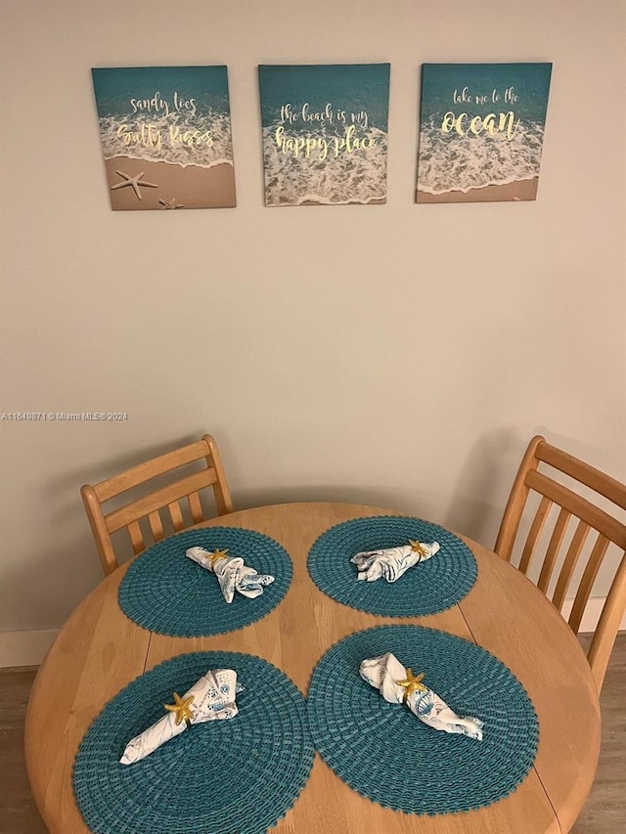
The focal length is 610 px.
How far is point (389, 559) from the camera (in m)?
1.438
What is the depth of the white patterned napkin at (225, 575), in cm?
139.7
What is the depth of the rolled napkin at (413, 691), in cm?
107.7
